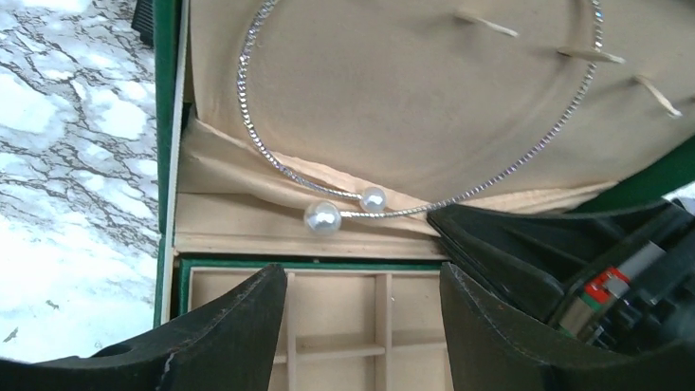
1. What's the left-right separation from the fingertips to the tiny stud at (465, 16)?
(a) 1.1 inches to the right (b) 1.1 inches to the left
a
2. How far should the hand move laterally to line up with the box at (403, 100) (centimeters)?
1.5 centimeters to the right
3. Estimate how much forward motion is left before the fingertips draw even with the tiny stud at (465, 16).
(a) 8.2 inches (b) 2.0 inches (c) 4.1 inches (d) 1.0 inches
d
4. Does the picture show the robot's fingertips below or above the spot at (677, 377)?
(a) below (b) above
b
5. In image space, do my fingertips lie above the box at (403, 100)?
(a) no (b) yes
a
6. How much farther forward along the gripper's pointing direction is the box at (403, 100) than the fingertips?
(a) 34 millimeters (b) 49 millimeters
a
